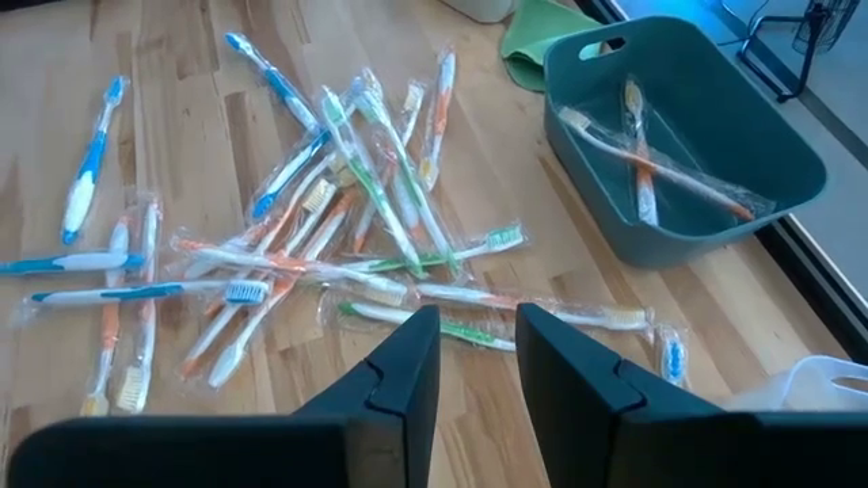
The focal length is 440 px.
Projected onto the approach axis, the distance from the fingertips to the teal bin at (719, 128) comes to 283 millimeters.
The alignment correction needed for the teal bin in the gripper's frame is 223 millimeters right and 18 millimeters up.
